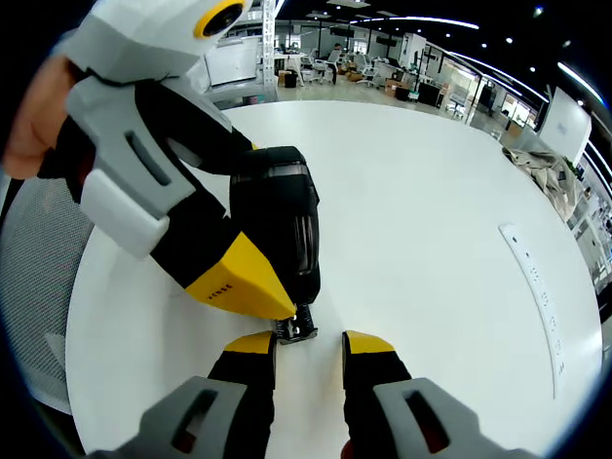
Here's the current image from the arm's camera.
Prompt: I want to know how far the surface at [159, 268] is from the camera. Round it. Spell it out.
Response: fifteen centimetres

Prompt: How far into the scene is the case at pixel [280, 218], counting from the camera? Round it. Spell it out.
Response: ten centimetres

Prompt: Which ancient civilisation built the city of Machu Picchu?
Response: The Inca civilisation

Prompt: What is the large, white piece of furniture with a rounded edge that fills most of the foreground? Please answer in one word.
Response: Table

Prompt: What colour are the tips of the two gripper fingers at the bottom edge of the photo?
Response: The tips of the two gripper fingers are yellow.

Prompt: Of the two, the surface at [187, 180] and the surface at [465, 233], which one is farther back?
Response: the surface at [465, 233]

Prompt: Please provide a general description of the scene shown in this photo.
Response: The photo is a wide-angle view of a large white table in an open office. A grey, black and yellow device is near a glossy black object on the left, and two gripper fingers reach in from the bottom edge. A long white strip with outlets lies on the right, while chairs, boxes and bright ceiling lights are visible in the background.

